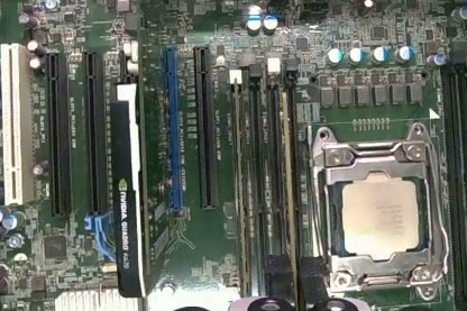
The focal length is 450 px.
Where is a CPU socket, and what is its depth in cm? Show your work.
Position in the image: (378, 229)
Opposite edges: (375, 142), (381, 288)
Span in pixels = sqrt((381 - 375)^2 + (288 - 142)^2) = 146 px
Physical span ≈ 8.3 cm
Distance from the camera = focal length * physical span / span in pixels = 450 * 8.3 / 146 = 25.6 cm
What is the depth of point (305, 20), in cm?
26.0
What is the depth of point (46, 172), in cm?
24.4
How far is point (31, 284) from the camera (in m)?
0.242
